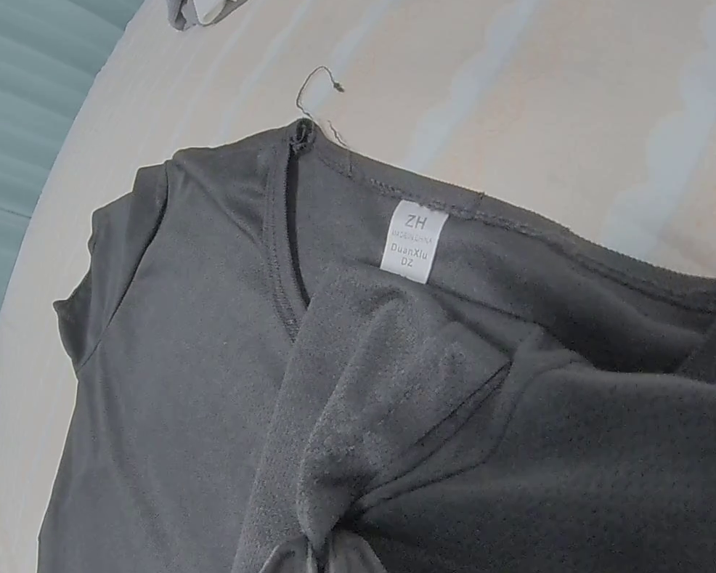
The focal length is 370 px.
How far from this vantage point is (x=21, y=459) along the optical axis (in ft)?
1.349

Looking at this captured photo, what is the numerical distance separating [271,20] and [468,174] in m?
0.226

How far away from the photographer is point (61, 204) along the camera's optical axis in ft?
1.898

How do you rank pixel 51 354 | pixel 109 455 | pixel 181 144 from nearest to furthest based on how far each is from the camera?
pixel 109 455
pixel 181 144
pixel 51 354

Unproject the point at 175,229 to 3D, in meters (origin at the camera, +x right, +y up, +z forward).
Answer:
(-0.113, 0.038, 0.220)

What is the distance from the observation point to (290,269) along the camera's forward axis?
0.492ft

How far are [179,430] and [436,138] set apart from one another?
0.174 meters

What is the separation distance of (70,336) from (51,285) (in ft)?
0.942

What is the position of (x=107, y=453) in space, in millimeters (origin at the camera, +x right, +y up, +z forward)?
(-168, -109, 202)

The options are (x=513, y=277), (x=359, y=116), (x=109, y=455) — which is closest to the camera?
(x=513, y=277)

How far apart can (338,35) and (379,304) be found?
16.5 centimetres

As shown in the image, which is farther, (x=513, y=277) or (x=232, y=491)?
(x=232, y=491)

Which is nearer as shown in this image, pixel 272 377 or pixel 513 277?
pixel 513 277

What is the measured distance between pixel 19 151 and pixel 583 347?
5.532ft

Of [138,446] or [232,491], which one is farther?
[138,446]

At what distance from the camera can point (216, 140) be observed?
0.235 m

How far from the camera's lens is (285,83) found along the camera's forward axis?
0.678 ft

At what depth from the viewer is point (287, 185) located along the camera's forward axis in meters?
0.166

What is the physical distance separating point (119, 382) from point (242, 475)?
0.138 m

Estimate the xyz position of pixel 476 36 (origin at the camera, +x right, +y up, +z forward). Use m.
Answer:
(0.050, 0.104, 0.142)

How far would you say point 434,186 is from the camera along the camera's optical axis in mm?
127

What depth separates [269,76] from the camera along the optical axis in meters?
0.221

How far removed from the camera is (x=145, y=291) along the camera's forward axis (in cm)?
22.3
